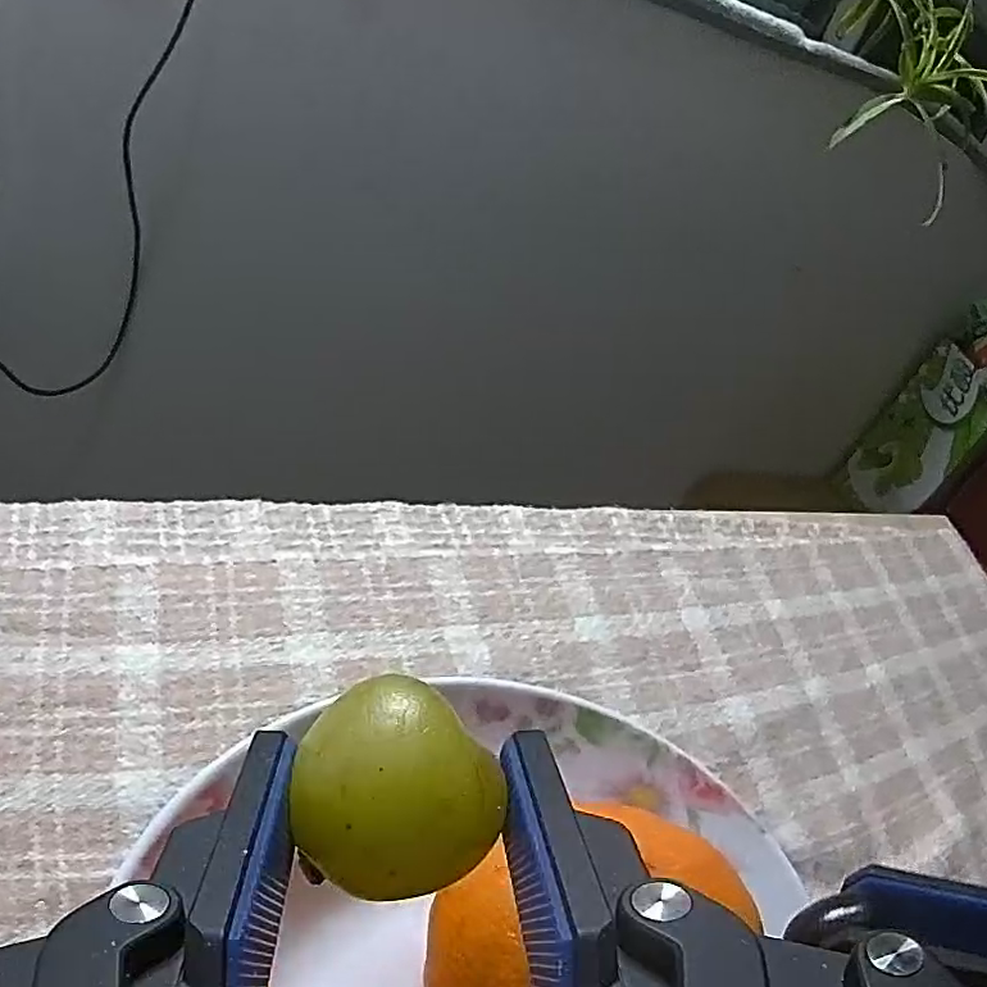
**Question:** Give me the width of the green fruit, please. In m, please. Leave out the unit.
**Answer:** 0.030

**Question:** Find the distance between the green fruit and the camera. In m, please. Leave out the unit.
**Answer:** 0.101

